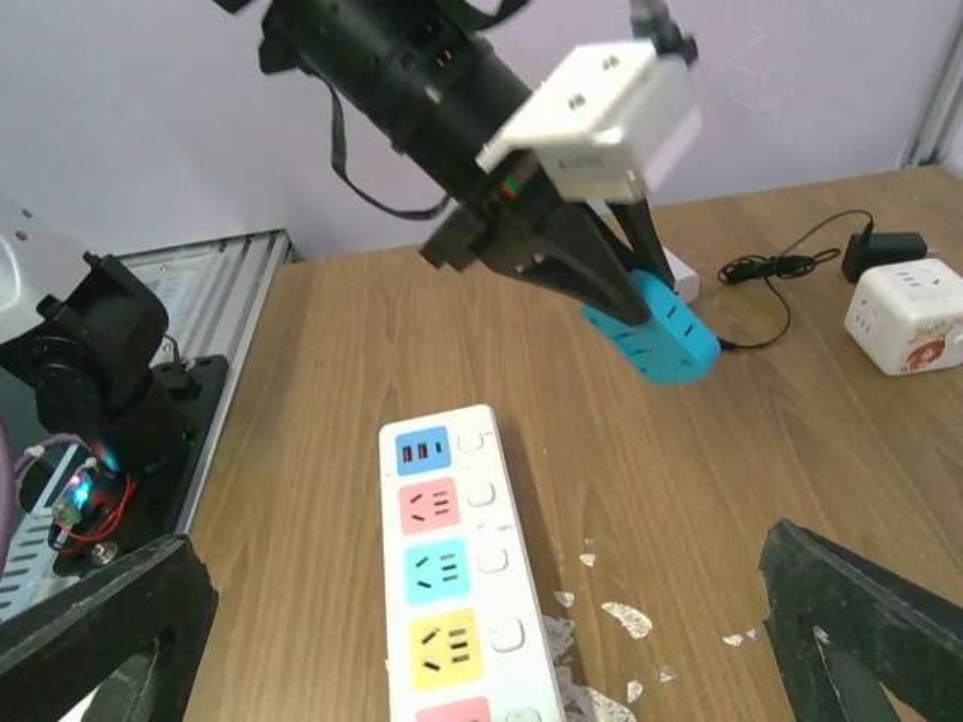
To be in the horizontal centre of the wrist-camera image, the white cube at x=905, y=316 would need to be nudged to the left.
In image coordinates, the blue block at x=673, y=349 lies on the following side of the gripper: right.
